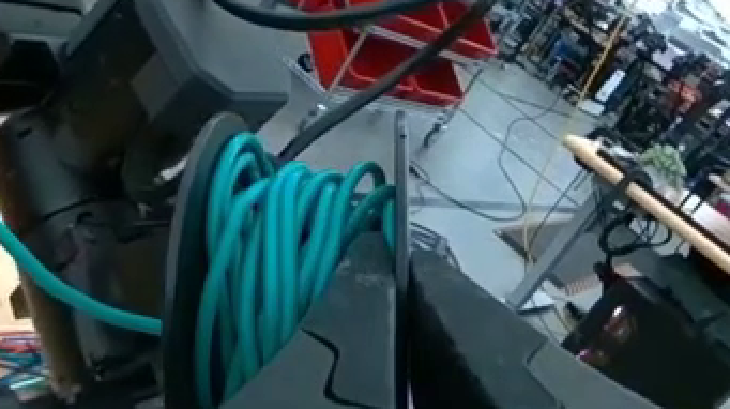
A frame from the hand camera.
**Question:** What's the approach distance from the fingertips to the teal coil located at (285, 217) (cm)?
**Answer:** 0.8

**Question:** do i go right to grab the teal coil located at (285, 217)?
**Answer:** no

